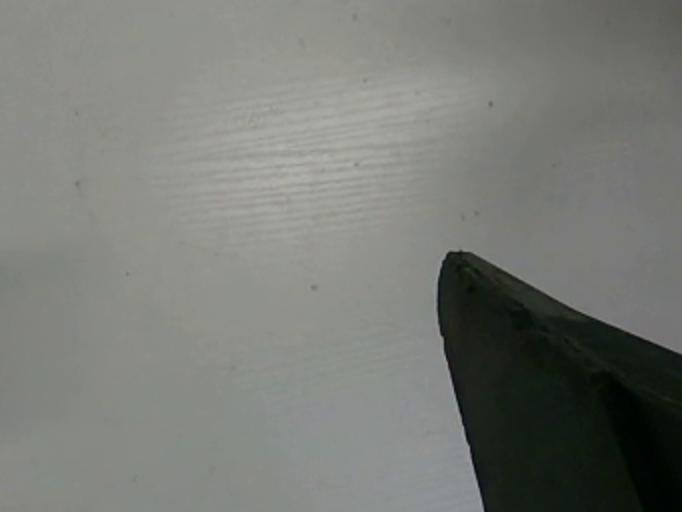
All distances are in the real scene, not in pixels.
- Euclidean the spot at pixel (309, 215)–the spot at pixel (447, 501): 160 millimetres.
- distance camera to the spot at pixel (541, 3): 418 millimetres.
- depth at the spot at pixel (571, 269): 433 millimetres.
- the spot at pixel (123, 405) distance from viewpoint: 354 millimetres.
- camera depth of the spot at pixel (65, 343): 344 millimetres.
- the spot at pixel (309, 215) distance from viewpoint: 381 millimetres.
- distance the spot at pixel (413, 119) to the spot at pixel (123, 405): 197 millimetres.
